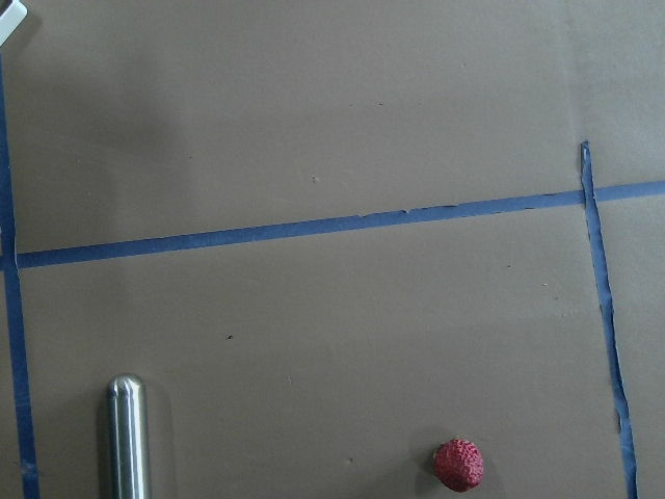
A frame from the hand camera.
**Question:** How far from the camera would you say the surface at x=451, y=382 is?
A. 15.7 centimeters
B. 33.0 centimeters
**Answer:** B

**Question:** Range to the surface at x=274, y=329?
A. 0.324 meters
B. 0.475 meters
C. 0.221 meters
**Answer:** A

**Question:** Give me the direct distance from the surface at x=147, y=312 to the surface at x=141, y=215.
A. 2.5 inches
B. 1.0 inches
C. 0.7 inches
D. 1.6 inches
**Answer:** A

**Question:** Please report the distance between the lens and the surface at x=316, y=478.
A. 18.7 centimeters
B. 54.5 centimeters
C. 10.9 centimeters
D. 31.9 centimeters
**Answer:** D

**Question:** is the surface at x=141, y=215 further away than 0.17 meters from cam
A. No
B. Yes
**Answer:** B

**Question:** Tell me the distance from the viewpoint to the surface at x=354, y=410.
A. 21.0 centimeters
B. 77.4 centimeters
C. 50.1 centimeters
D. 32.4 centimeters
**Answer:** D

